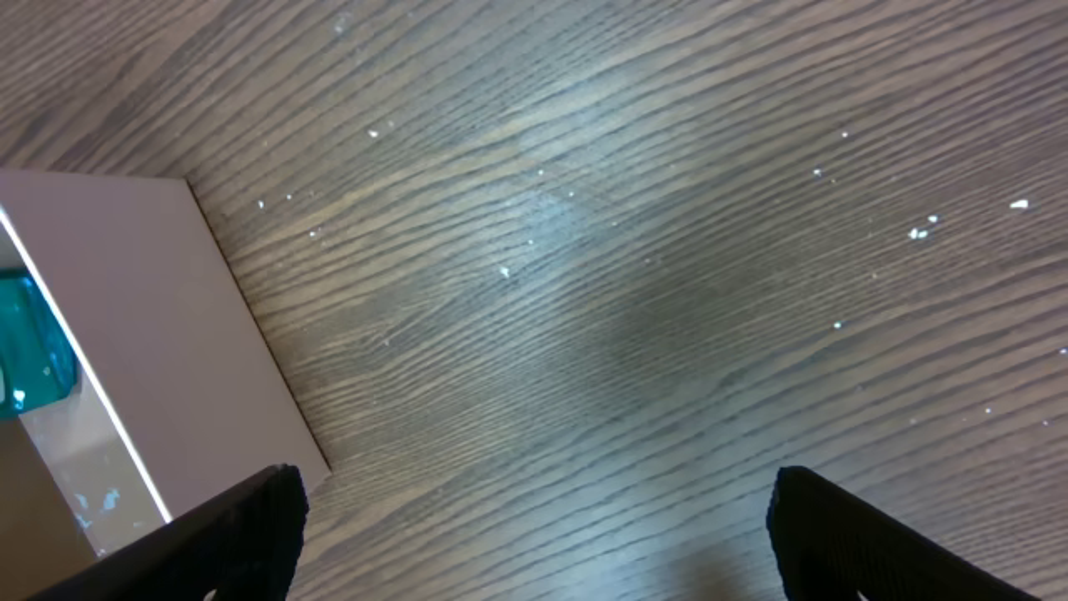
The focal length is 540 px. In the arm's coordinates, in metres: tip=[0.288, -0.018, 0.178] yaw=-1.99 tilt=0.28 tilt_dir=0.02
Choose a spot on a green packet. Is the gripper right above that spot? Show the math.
Green packet: pixel (39, 364)
Going straight down, the gripper lands at: (576, 302)
Error right in the image ≈ -0.303 m
Error up in the image ≈ -0.040 m
Image right, in the arm's axes = (cos(yaw), sin(yaw)) = (cos(-1.99), sin(-1.99)) = (-0.407, -0.913)
Image up, in the arm's axes = (-sin(yaw), cos(yaw)) = (0.913, -0.407)
Move = error right × image right + error up × image up = -0.303 × (-0.407, -0.913) + (-0.040) × (0.913, -0.407) = (0.087, 0.293) m
New position = tip + move = (0.288, -0.018) + (0.087, 0.293) = (0.375, 0.275) m
Length of the move = √(0.087² + 0.293²) = 0.306 m
Lined up (within 0.02 m)? 0.306 ≥ 0.02, so no
